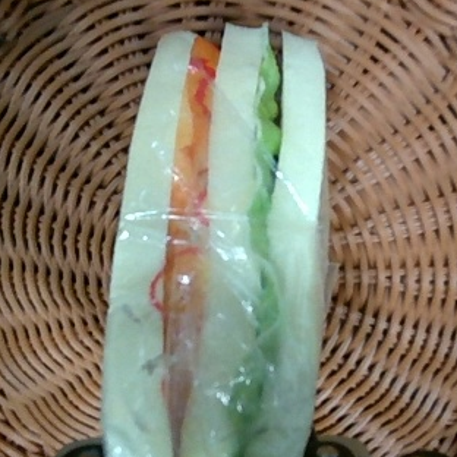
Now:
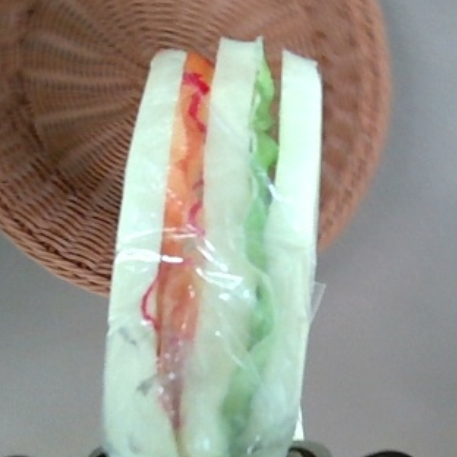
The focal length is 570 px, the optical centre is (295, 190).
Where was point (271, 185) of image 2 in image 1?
moved
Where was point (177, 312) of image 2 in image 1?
moved
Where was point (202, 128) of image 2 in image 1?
moved
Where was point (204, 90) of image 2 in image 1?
moved
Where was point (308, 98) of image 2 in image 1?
moved
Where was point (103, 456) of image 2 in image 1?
on the gripper
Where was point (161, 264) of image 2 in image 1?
moved
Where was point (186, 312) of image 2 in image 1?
moved
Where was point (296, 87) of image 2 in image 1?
moved
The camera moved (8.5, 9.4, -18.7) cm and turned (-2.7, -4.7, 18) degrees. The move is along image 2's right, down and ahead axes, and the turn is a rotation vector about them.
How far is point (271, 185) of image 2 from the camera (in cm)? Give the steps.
In image 1: it moved, so can't triangulate
Depth by eye ≈ 11.2 cm
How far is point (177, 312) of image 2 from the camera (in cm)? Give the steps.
In image 1: it moved, so can't triangulate
Depth by eye ≈ 10.0 cm
